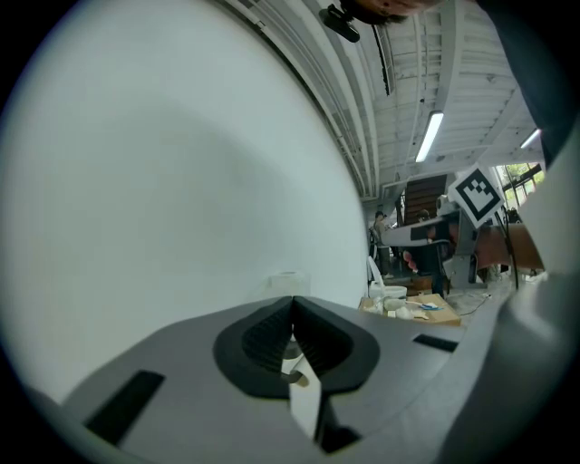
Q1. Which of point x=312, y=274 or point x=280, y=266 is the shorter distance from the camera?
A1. I'd say point x=280, y=266.

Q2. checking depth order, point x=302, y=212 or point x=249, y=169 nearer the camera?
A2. The closer one is point x=249, y=169.

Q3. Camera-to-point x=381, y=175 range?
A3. That's 2611 mm.

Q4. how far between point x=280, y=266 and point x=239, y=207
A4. Somewhere around 158 mm.

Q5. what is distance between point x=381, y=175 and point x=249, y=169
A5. approx 3366 mm

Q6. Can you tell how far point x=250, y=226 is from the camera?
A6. Close to 249 mm.

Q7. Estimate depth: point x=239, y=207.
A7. Somewhere near 234 mm.

